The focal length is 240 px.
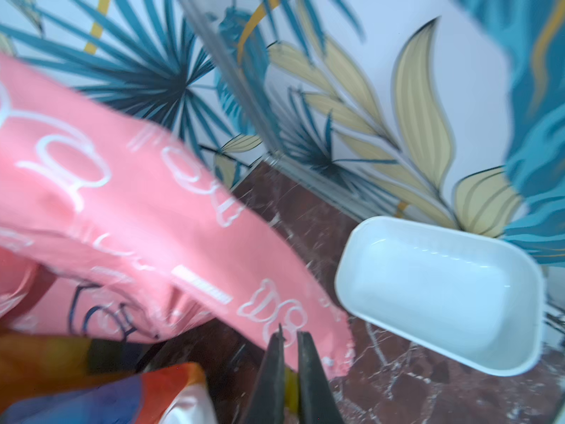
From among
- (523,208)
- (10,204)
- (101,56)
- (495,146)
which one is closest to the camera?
(10,204)

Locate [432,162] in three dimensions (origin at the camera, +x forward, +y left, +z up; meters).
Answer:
(0.317, -0.205, 0.064)

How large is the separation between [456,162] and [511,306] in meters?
0.215

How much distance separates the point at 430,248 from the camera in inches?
16.00

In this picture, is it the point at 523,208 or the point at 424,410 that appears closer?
the point at 523,208

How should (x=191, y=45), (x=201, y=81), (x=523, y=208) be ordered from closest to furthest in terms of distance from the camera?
(x=523, y=208) → (x=191, y=45) → (x=201, y=81)

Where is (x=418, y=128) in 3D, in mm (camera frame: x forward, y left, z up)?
(293, -172, 98)

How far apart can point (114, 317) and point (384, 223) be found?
16.82 inches

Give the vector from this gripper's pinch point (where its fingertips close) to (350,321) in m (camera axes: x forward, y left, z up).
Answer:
(0.320, -0.117, -0.128)

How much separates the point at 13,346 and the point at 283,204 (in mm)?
505

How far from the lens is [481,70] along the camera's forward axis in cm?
19.6

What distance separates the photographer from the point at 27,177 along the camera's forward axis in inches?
4.76

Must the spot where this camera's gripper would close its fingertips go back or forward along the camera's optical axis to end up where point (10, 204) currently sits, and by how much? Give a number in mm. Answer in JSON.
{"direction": "forward", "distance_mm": 30}

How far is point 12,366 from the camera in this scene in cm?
34.1

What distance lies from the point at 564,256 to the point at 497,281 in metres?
0.093

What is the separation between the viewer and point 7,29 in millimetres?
394

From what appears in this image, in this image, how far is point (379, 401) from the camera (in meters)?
0.348

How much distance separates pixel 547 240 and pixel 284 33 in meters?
0.428

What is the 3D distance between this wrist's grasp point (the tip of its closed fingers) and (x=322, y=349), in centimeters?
16.9

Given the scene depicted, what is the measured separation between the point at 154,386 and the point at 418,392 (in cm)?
34.4

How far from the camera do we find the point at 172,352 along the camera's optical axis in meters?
0.534

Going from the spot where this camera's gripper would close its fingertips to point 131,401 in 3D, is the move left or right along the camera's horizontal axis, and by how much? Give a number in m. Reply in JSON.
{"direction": "left", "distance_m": 0.149}

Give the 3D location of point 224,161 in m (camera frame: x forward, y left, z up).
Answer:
(0.714, 0.172, 0.142)

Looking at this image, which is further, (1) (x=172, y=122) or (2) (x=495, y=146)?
(1) (x=172, y=122)

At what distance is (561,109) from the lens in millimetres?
175

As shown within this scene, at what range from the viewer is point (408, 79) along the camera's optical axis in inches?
9.97

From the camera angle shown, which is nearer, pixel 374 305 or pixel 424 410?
pixel 424 410
